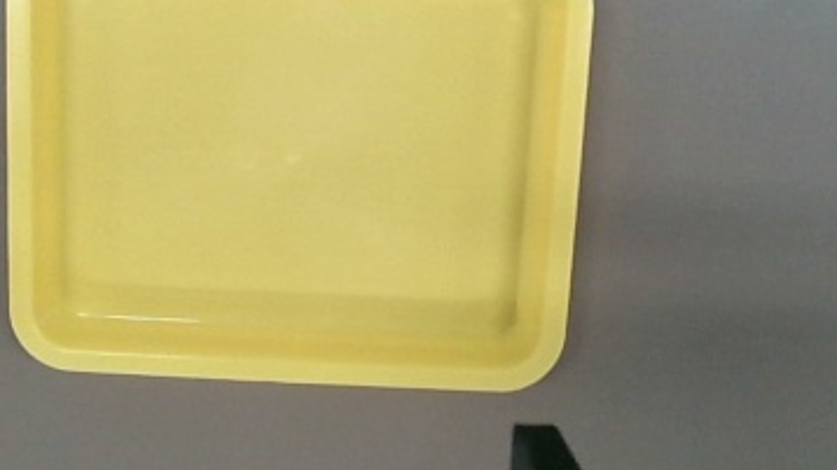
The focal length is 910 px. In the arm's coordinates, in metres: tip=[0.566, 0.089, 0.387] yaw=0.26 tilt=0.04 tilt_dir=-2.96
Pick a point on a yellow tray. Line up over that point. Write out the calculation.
Yellow tray: at (298, 148)
Where the gripper would land: (316, 141)
Error right in the picture ~ -0.011 m
Error up in the picture ~ -0.004 m
Picture right, in the arm's axes = (cos(yaw), sin(yaw)) = (cos(0.26), sin(0.26)) = (0.966, 0.257)
Picture up, in the arm's axes = (-sin(yaw), cos(yaw)) = (-0.257, 0.966)
Move = error right * picture right + error up * picture up = -0.011 * (0.966, 0.257) + (-0.004) * (-0.257, 0.966) = (-0.010, -0.007) m
New position = tip + move = (0.566, 0.089) + (-0.010, -0.007) = (0.556, 0.082) m
Distance to move = sqrt((-0.010)**2 + (-0.007)**2) = 0.012 m
Lined up already (within 0.02 m)? 0.012 < 0.02, so yes
